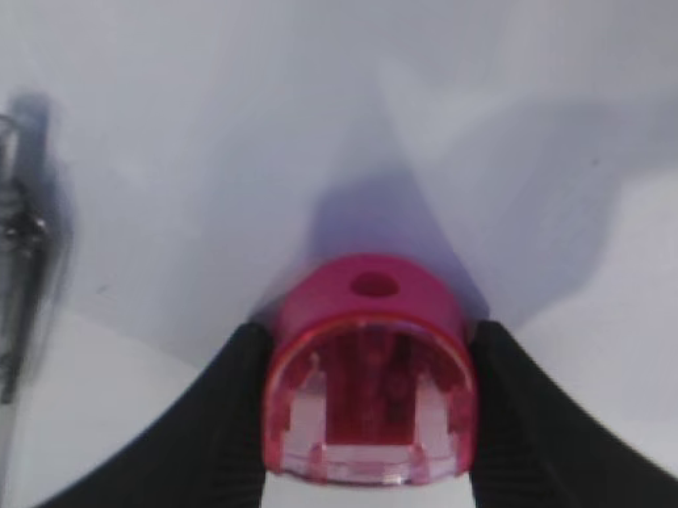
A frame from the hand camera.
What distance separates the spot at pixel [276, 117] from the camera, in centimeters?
I'd say 9.9cm.

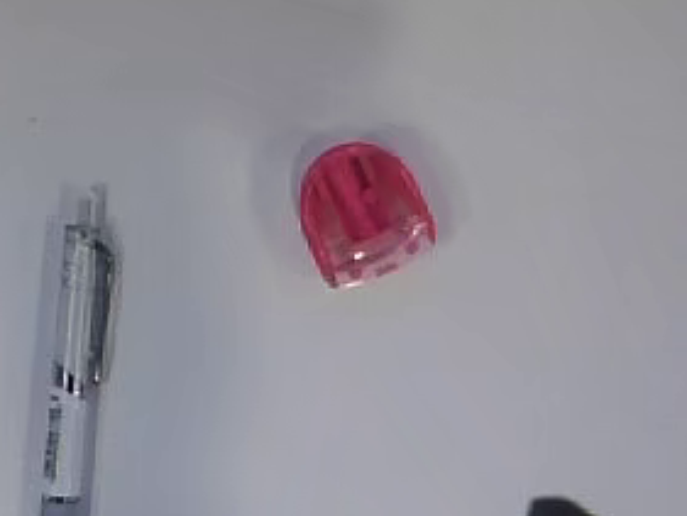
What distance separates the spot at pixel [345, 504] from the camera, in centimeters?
I'd say 37.0cm.

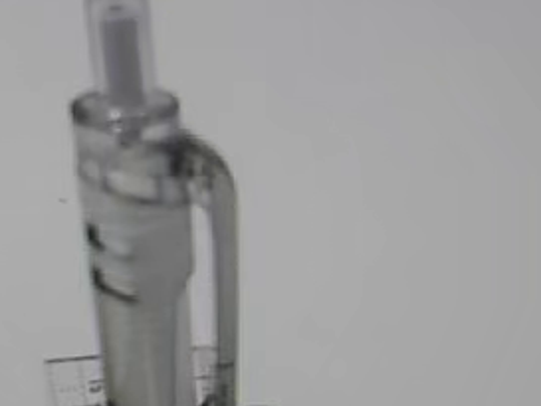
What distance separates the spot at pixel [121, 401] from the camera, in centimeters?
I'd say 10.9cm.

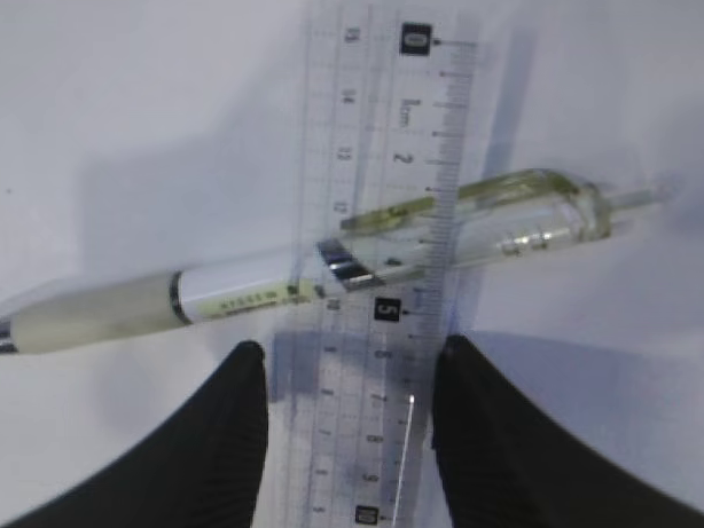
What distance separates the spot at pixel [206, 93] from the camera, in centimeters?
I'd say 11.4cm.

